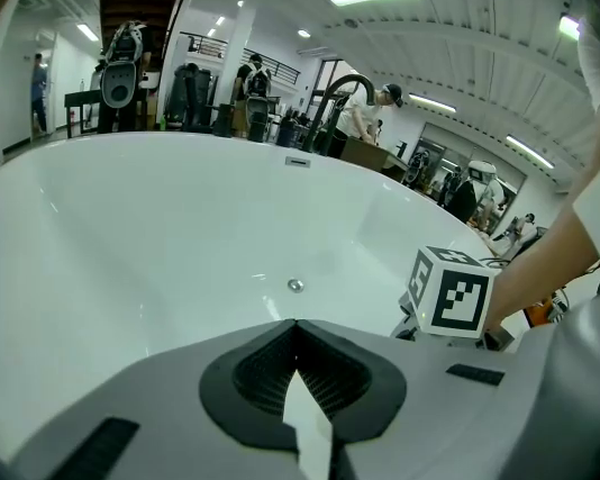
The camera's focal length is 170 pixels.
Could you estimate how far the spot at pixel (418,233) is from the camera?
Approx. 82.9 cm
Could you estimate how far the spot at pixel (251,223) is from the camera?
Approx. 51.5 cm
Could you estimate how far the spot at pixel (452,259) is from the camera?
Approx. 13.5 cm
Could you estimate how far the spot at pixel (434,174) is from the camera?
Approx. 432.7 cm
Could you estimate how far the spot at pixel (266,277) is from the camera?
Approx. 63.4 cm
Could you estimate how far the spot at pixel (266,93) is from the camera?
Approx. 183.6 cm
